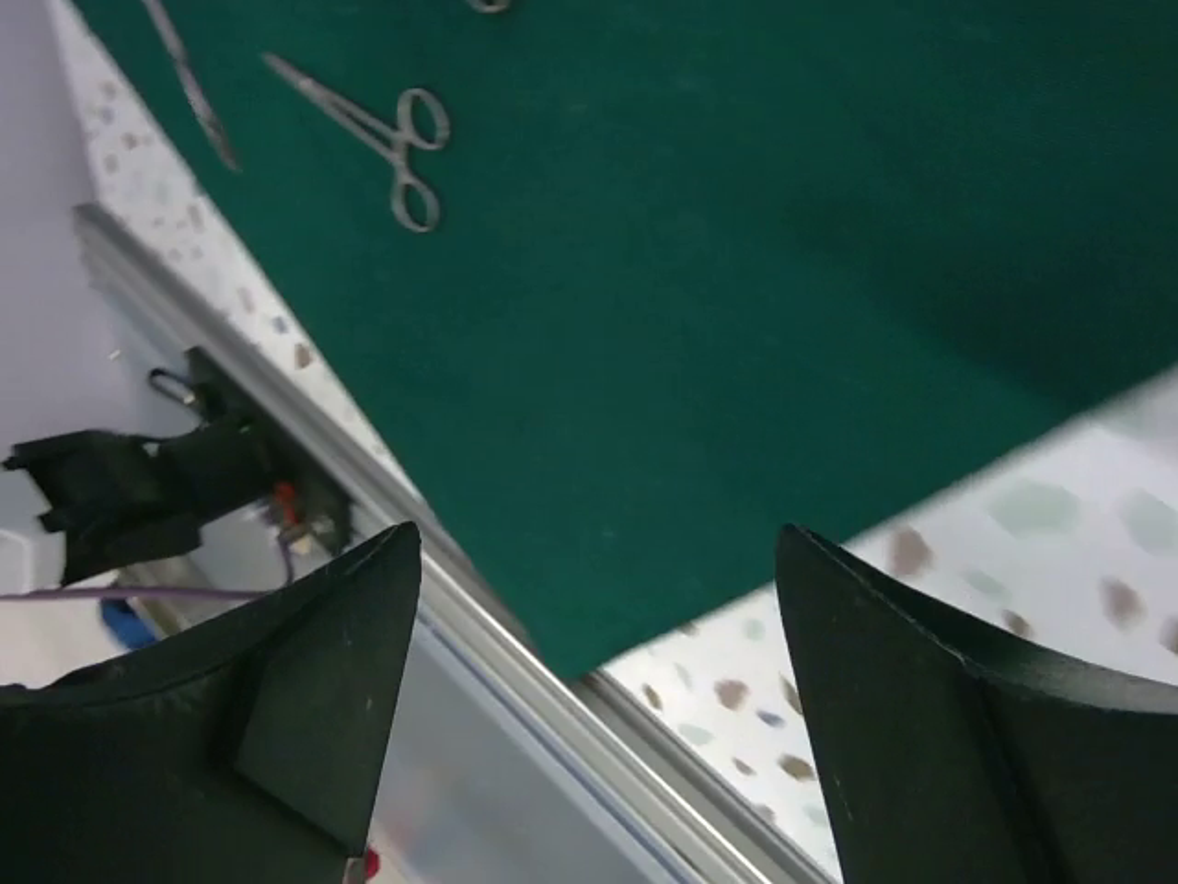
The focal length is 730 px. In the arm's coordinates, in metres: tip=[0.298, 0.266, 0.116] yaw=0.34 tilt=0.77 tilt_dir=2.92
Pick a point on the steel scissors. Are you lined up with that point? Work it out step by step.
Steel scissors: pixel (387, 139)
Going straight down, the gripper lands at: (813, 389)
Gap right in the image ≈ -0.197 m
Gap up in the image ≈ 0.058 m
Image right, in the arm's axes = (cos(yaw), sin(yaw)) = (cos(0.34), sin(0.34)) = (0.943, 0.333)
Image up, in the arm's axes = (-sin(yaw), cos(yaw)) = (-0.333, 0.943)
Move = gap right × image right + gap up × image up = -0.197 × (0.943, 0.333) + 0.058 × (-0.333, 0.943) = (-0.205, -0.011) m
Goal = tip + move = (0.298, 0.266) + (-0.205, -0.011) = (0.093, 0.255) m
Distance to move = √((-0.205)² + (-0.011)²) = 0.205 m
Lined up (within 0.02 m)? 0.205 ≥ 0.02, so no
